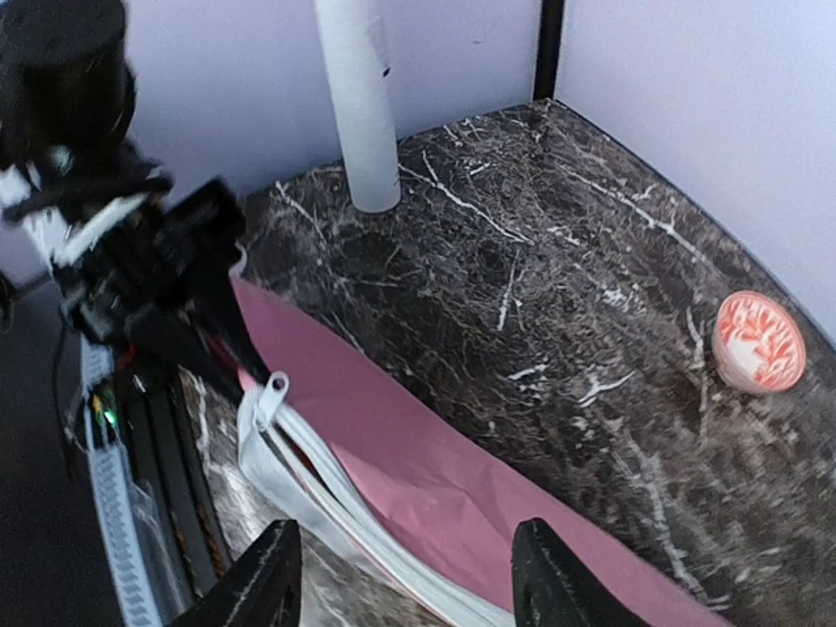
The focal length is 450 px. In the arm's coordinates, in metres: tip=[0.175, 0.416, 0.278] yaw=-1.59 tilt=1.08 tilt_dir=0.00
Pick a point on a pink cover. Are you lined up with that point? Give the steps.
Pink cover: pixel (442, 495)
Spot straight below the gripper: (418, 572)
Gap right in the image ~ 0.012 m
Gap up in the image ~ 0.043 m
Image right, in the arm's axes = (cos(yaw), sin(yaw)) = (cos(-1.59), sin(-1.59)) = (-0.019, -1.000)
Image up, in the arm's axes = (-sin(yaw), cos(yaw)) = (1.000, -0.019)
Move = gap right * image right + gap up * image up = 0.012 * (-0.019, -1.000) + 0.043 * (1.000, -0.019) = (0.043, -0.013) m
New position = tip + move = (0.175, 0.416) + (0.043, -0.013) = (0.218, 0.403) m
Distance to move = sqrt(0.043**2 + (-0.013)**2) = 0.045 m
Lined up (within 0.02 m)? 0.045 >= 0.02, so no
